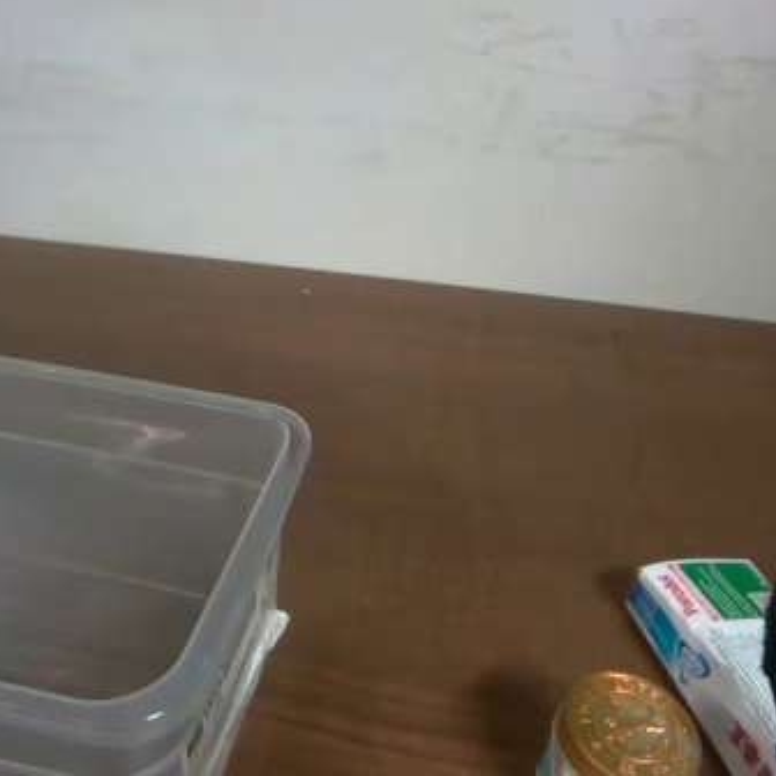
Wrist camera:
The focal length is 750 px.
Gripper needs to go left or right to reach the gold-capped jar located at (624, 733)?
right
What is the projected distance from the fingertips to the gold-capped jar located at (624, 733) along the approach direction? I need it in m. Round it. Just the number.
0.08
